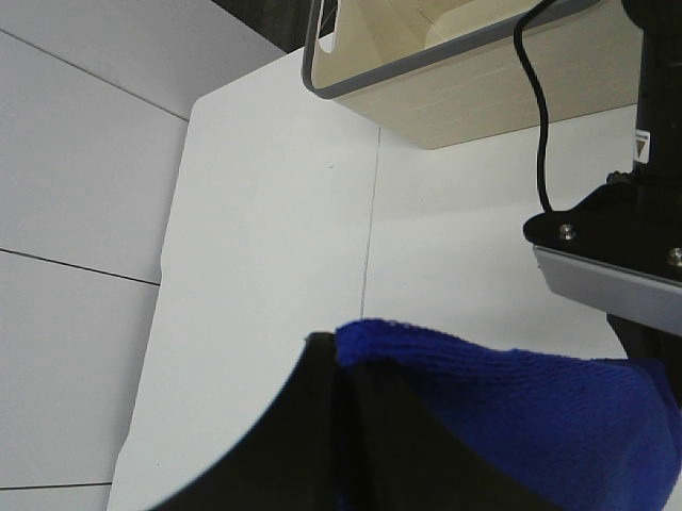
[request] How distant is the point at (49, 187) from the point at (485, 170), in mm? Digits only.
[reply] 811
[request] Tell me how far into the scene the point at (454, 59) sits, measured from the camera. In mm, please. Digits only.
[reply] 478
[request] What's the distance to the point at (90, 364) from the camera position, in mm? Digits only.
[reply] 1033
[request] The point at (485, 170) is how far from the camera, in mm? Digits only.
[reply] 656
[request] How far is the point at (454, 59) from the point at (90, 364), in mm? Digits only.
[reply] 909
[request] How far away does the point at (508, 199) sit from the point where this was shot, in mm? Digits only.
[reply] 623
